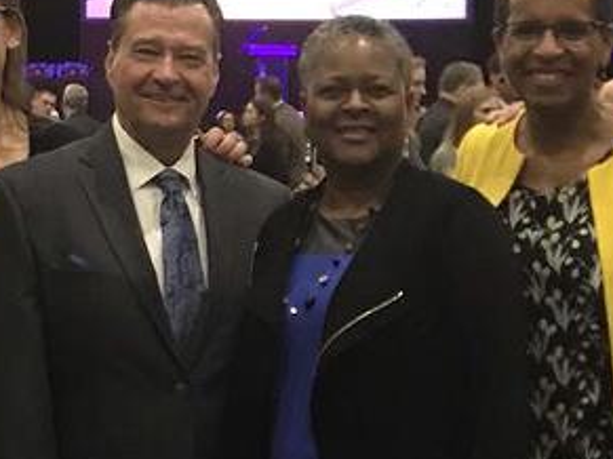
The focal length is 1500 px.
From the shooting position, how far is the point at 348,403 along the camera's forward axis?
2082 millimetres

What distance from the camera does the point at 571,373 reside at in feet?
7.41

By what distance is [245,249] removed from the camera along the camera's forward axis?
7.48 ft

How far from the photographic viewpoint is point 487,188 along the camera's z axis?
7.82 feet

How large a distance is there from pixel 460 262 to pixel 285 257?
0.26 m

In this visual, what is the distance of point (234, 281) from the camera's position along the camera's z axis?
2246 mm

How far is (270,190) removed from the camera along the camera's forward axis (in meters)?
2.40

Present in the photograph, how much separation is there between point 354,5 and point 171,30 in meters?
10.4

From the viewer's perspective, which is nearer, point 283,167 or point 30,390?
point 30,390

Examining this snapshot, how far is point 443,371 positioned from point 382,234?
0.21 metres

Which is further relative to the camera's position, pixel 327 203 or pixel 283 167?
pixel 283 167

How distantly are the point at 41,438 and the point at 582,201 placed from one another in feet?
2.92

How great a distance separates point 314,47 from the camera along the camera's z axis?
7.17 ft

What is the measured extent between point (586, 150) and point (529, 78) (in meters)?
0.15

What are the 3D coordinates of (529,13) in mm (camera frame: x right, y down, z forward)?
(343, -333, 2339)

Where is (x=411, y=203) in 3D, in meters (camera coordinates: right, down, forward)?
(0.15, -0.04, 2.14)

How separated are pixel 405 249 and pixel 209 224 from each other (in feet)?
1.12

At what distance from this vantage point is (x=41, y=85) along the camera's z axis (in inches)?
434

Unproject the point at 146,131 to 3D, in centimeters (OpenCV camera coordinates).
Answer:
(-24, -15, 226)

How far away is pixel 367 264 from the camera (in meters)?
2.10
